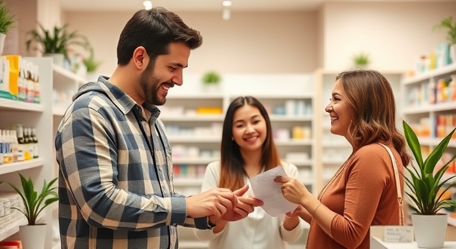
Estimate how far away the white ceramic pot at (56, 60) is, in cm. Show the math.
Opposite edges: (43, 56), (64, 59)
Actual size ~ 20.1 cm
Size in pixels = sqrt((64 - 43)**2 + (59 - 56)**2) = 21 px
Focal length ~ 550 px
Depth = focal length * actual size / size in pixels = 550 * 20.1 / 21 = 526.4 cm
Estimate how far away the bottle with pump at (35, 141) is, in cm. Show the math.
Opposite edges: (33, 127), (36, 158)
Actual size ~ 21.0 cm
Size in pixels = sqrt((36 - 33)**2 + (158 - 127)**2) = 31 px
Depth = focal length * actual size / size in pixels = 550 * 21.0 / 31 = 372.6 cm
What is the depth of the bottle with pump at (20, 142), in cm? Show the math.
Opposite edges: (19, 124), (21, 160)
Actual size ~ 22.9 cm
Size in pixels = sqrt((21 - 19)**2 + (160 - 124)**2) = 36 px
Depth = focal length * actual size / size in pixels = 550 * 22.9 / 36 = 349.9 cm
